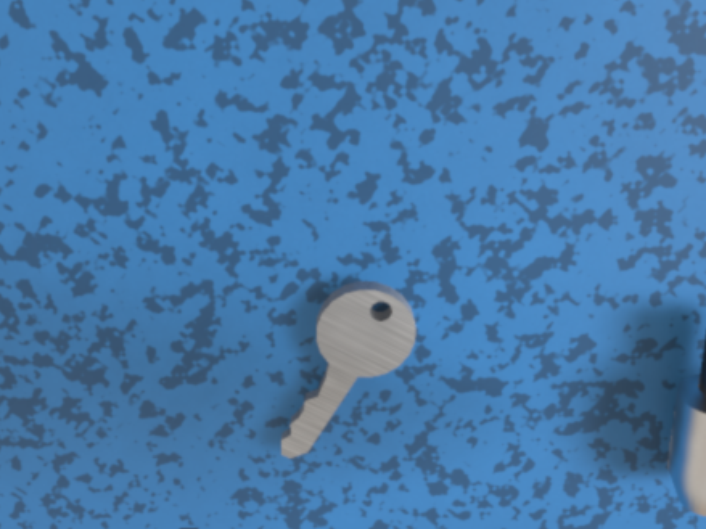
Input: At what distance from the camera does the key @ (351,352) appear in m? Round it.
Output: Approximately 0.16 metres.
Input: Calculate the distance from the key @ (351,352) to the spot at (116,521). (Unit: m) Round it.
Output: Approximately 0.07 metres.
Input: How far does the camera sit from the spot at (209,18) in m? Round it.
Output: Approximately 0.14 metres.
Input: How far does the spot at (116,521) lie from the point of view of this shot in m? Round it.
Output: Approximately 0.18 metres.
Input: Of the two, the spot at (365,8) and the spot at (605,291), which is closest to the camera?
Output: The spot at (365,8).
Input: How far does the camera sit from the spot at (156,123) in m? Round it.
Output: Approximately 0.15 metres.
